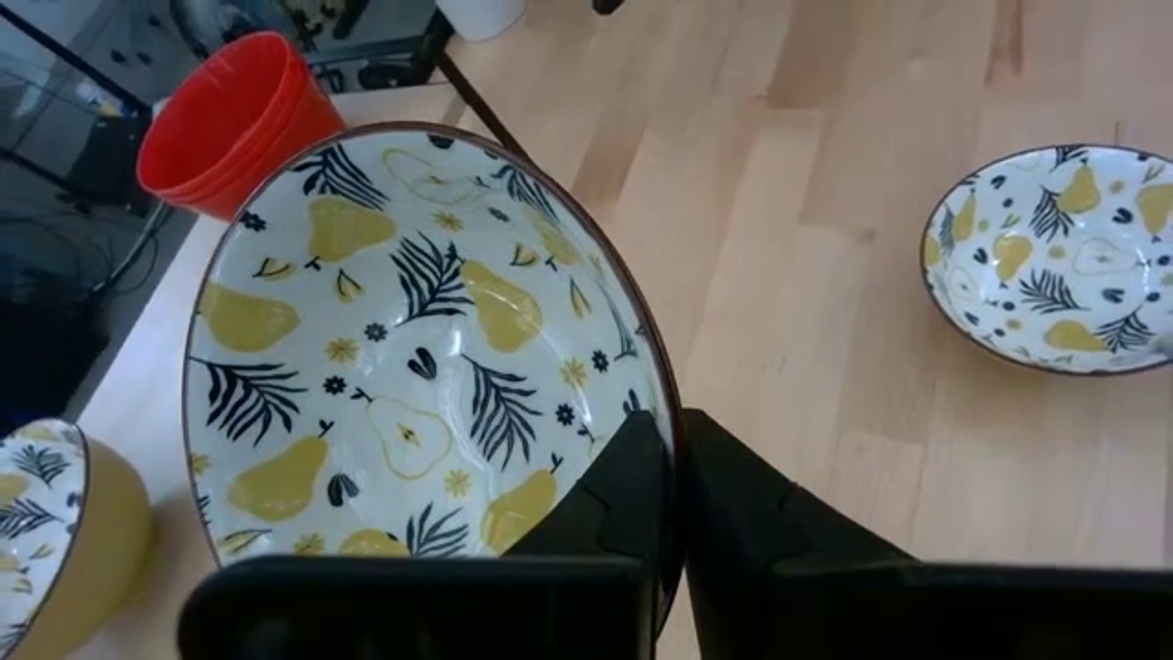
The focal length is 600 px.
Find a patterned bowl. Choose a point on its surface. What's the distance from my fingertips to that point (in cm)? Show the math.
Where the fingertips would meet: pixel (646, 439), depth ≈ 11.0 cm
Patterned bowl: pixel (1049, 237), depth ≈ 31.6 cm
Forward = object depth - fingertip depth = 31.6 - 11.0 = 20.6 cm
Right of the fingertips ≈ 23.6 cm
Down from the fingertips ≈ -7.2 cm
Distance = √(forward² + right² + down²) = √(20.6² + 23.6² + (-7.2)²) = 32.1 cm
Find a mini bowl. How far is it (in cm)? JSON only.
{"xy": [50, 473], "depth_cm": 30.4}
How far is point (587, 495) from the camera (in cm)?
7.1
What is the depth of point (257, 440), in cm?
14.6
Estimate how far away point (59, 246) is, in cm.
257.7
